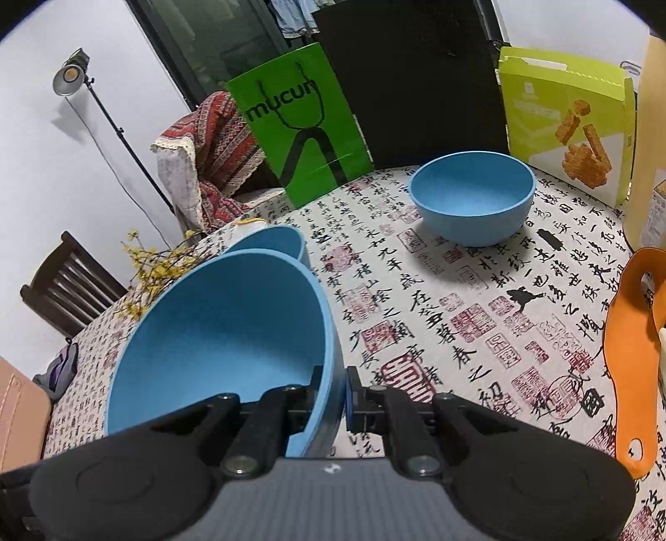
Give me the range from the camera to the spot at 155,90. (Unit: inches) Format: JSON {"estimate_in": 49.1}
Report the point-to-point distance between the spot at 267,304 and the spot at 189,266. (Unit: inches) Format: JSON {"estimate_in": 16.1}
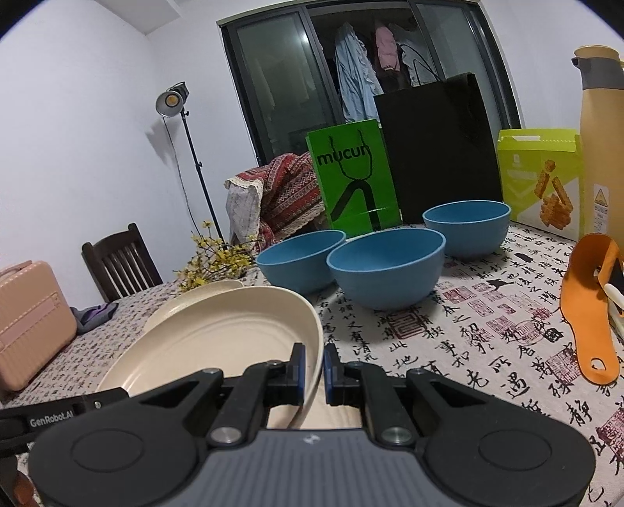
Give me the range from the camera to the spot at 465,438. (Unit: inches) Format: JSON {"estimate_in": 1.8}
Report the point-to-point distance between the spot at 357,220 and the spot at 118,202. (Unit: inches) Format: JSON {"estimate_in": 46.6}
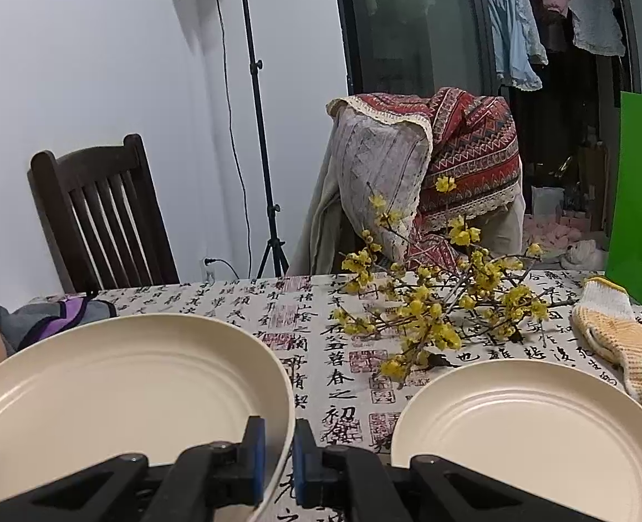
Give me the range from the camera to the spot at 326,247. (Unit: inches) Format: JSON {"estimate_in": 44.4}
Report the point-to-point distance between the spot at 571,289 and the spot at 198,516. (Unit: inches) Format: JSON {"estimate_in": 21.3}
